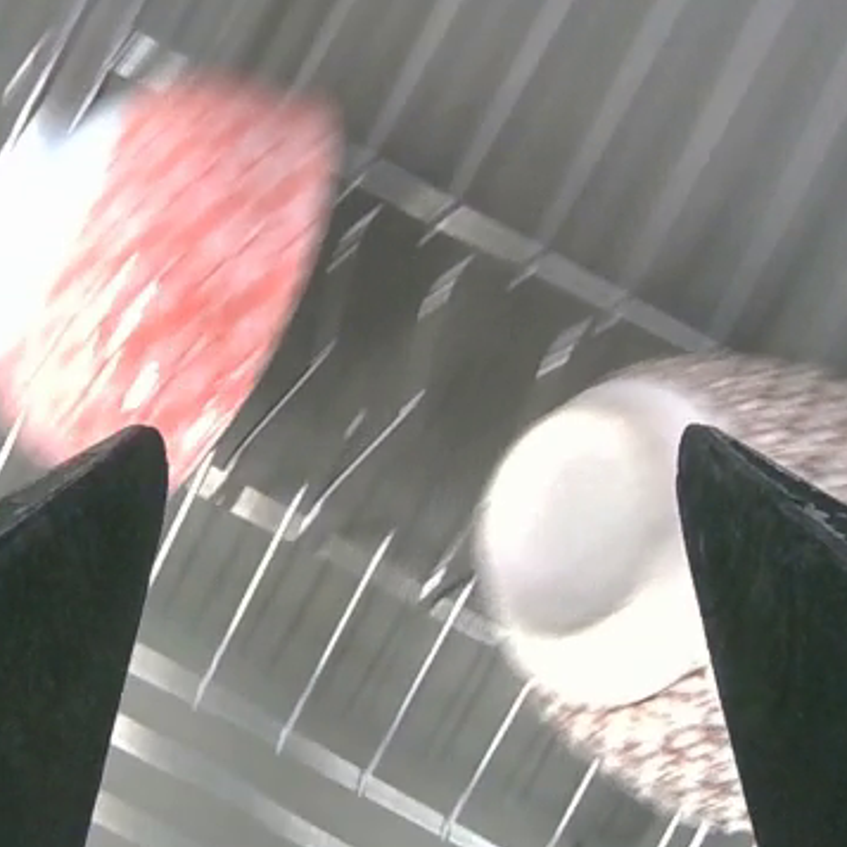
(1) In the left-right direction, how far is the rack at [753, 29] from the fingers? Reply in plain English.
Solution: The lateral offset of the rack at [753, 29] from the gripper fingertips is 0.107 metres to the right.
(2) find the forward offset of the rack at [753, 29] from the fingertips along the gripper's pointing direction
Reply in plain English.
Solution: To be level with the rack at [753, 29], the gripper must still advance 0.189 metres.
